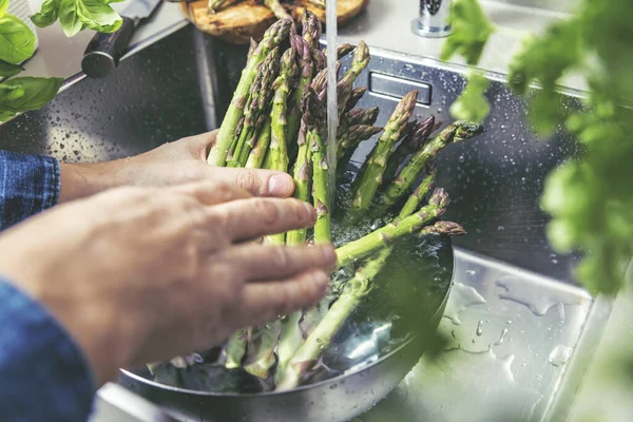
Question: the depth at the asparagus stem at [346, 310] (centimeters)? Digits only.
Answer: 54.1

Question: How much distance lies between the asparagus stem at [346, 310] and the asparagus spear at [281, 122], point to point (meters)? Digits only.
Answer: 0.131

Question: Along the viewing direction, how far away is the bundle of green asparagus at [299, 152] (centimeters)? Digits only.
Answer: 58.9

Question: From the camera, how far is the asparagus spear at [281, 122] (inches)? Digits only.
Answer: 23.5

